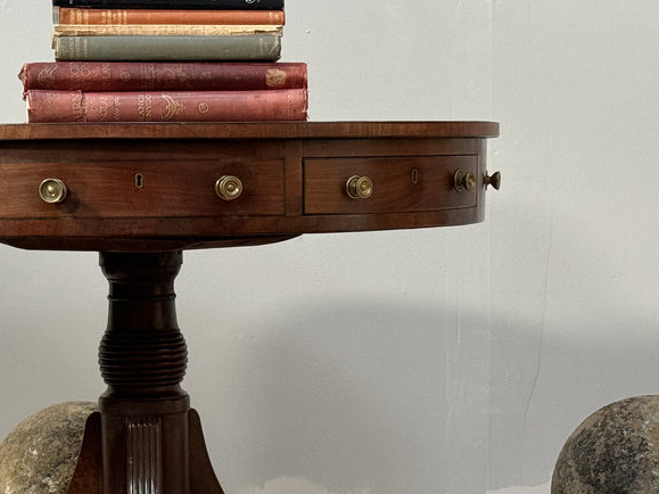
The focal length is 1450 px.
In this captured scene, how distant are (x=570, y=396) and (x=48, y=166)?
5.75ft

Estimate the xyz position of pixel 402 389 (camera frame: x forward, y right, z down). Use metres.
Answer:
(3.11, 0.16, 0.31)

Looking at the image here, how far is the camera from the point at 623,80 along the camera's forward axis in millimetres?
3100

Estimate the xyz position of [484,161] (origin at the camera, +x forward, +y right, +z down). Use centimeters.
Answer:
(203, 21, -12)

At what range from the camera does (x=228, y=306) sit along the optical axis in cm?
306

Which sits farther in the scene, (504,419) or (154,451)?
(504,419)

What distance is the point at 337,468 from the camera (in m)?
3.10

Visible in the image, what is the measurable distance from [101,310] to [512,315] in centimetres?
87

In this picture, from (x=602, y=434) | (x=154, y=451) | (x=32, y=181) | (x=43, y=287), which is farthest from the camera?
(x=43, y=287)

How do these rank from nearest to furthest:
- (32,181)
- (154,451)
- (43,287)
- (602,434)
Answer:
(32,181) < (154,451) < (602,434) < (43,287)

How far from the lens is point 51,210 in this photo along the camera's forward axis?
168cm

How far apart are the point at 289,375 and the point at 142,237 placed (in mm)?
1373

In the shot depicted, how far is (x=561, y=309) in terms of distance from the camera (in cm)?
313

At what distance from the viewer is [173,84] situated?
1781mm

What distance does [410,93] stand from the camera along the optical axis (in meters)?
3.06

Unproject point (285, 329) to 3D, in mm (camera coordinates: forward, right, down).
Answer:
(3067, -94, 175)

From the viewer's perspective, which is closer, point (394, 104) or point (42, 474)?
point (42, 474)

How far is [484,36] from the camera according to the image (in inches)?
121

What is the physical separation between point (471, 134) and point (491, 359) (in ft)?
4.13

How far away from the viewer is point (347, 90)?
3.03 metres

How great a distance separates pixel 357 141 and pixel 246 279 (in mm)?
1312

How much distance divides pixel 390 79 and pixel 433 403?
0.69m

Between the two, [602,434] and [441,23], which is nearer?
[602,434]
